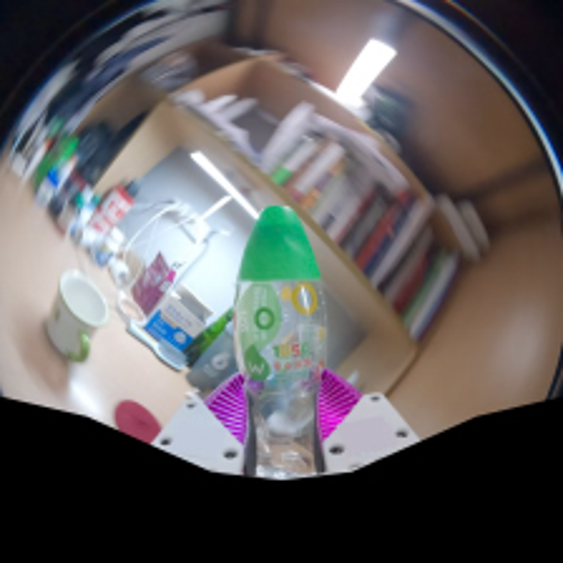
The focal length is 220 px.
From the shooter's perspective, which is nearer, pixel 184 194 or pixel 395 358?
pixel 395 358

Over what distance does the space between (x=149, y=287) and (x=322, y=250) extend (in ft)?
1.565

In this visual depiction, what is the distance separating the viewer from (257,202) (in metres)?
0.505

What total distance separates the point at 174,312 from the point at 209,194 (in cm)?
47.8

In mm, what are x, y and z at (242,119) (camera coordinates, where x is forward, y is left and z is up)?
(748, 168, 694)

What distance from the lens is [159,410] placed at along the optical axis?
0.944 feet

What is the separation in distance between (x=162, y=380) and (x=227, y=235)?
553 millimetres

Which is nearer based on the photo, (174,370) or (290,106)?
(174,370)

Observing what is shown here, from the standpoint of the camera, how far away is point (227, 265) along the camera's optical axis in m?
0.774

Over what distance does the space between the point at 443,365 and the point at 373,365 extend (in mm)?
231

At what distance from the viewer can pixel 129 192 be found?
0.534m

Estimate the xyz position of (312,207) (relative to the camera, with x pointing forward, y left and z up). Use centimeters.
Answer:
(47.7, -7.1, 16.5)

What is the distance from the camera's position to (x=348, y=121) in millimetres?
500

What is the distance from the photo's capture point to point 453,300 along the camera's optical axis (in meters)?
0.500

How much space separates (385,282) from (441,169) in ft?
1.553

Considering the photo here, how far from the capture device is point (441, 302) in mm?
496

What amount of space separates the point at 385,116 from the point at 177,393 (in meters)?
0.930

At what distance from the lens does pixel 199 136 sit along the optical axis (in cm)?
45.2

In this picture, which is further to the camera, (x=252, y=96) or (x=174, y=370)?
(x=252, y=96)

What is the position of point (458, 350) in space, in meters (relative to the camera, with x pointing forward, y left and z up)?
(0.366, -0.415, -0.165)

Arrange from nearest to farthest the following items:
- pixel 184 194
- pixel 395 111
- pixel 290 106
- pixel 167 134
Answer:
pixel 395 111 → pixel 167 134 → pixel 290 106 → pixel 184 194

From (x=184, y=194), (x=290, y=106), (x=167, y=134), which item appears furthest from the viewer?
(x=184, y=194)

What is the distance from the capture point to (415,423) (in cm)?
31.7
